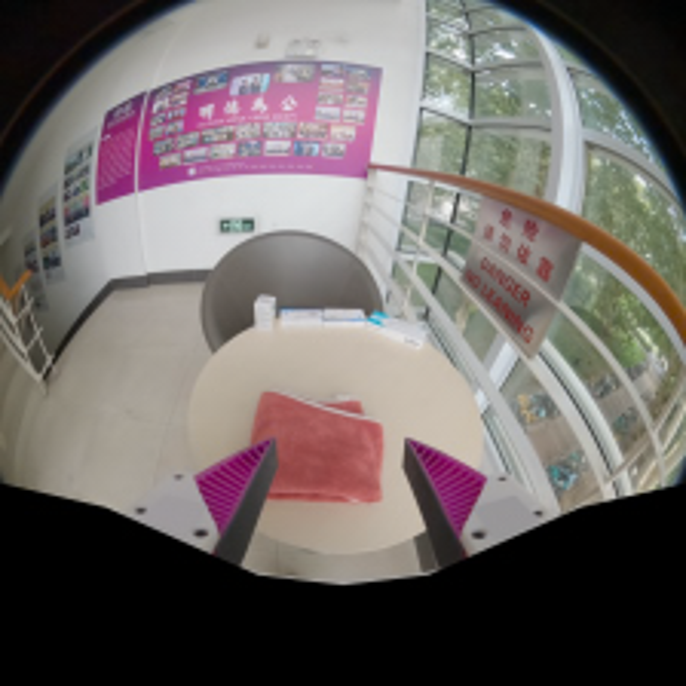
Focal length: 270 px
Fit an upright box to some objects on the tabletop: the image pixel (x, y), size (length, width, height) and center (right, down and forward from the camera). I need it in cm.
red towel: [326, 451], [20.3, 17.5, 5.9], [-3.7, 16.5, 39.3] cm

